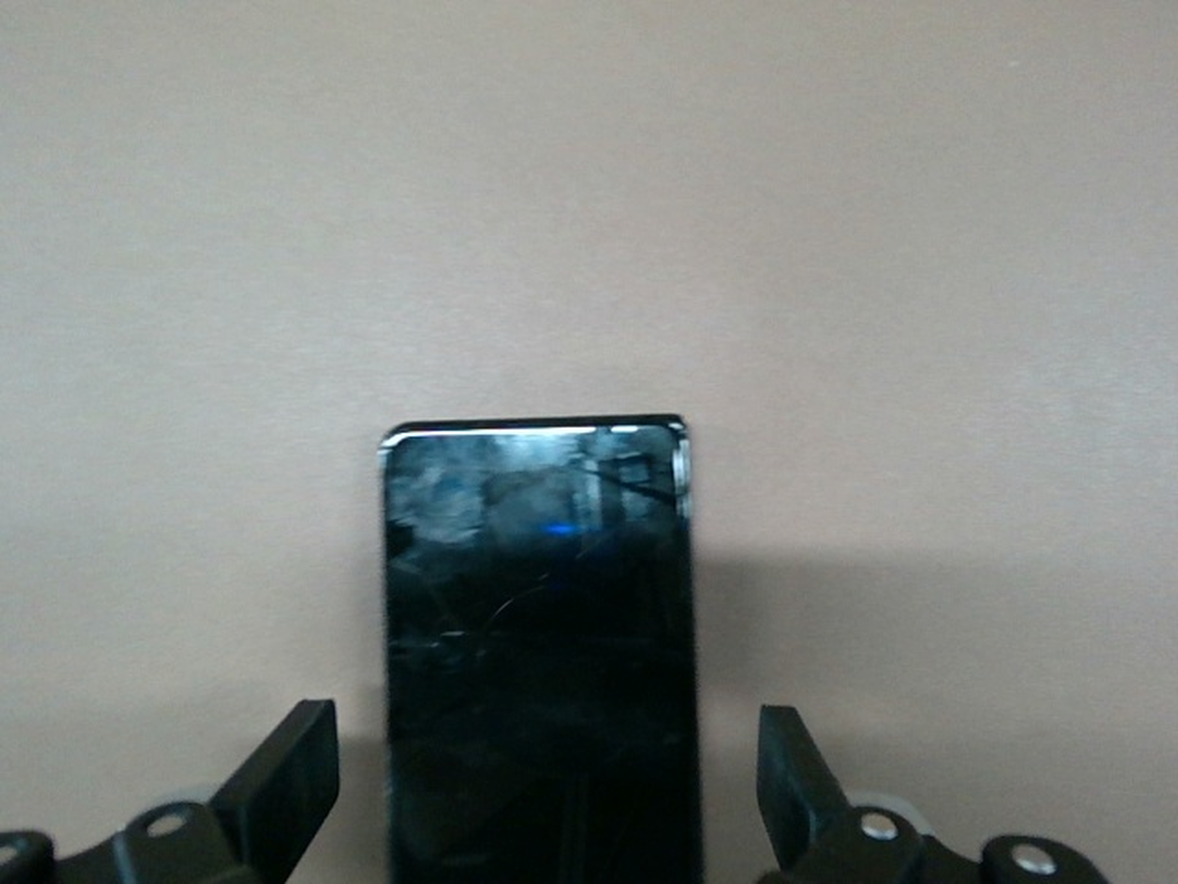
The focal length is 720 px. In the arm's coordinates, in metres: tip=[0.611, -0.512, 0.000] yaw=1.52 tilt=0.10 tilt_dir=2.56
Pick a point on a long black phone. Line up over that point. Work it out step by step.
Long black phone: pixel (540, 608)
Spot straight below the gripper: (550, 719)
Gap right in the image ≈ -0.001 m
Gap up in the image ≈ 0.027 m
Image right, in the arm's axes = (cos(yaw), sin(yaw)) = (cos(1.52), sin(1.52)) = (0.051, 0.999)
Image up, in the arm's axes = (-sin(yaw), cos(yaw)) = (-0.999, 0.051)
Move = gap right × image right + gap up × image up = -0.001 × (0.051, 0.999) + 0.027 × (-0.999, 0.051) = (-0.027, 0.000) m
Goal = tip + move = (0.611, -0.512) + (-0.027, 0.000) = (0.584, -0.512) m
Length of the move = √((-0.027)² + 0.000²) = 0.027 m
Already lined up (within 0.02 m)? 0.027 ≥ 0.02, so no
